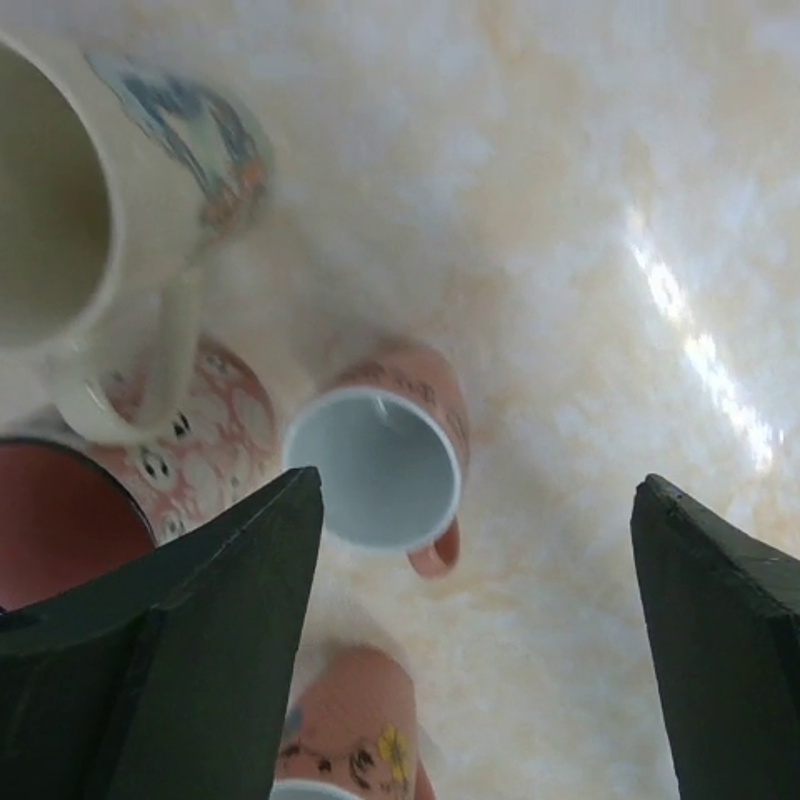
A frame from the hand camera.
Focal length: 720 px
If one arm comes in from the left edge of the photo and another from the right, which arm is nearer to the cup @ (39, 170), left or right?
left

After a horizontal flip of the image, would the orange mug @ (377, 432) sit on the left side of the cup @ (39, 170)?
yes

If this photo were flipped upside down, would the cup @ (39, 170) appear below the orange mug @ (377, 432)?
yes

